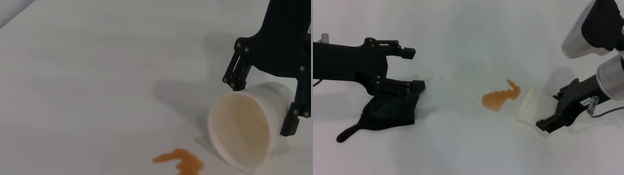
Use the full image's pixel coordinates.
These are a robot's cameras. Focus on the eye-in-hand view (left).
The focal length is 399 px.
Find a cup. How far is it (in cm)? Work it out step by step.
Pixel: (243, 130)
Edge pixels: (221, 157), (275, 82)
Size in pixels = sqrt((275 - 221)^2 + (157 - 82)^2) = 92 px
Actual size: about 10.4 cm
Depth = focal length * actual size / size in pixels = 399 * 10.4 / 92 = 45.1 cm
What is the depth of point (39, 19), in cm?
66.5
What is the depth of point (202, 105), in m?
0.482
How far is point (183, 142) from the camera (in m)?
0.427
